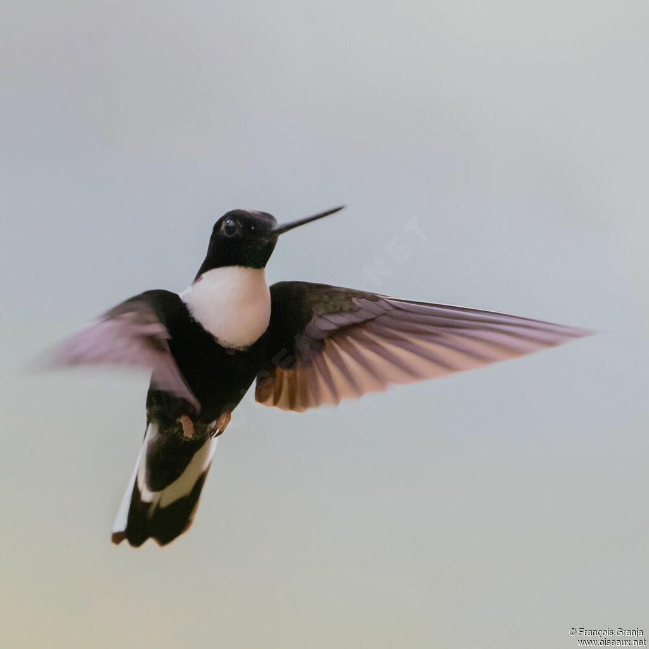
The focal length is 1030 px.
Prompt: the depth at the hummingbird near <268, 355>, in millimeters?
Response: 256

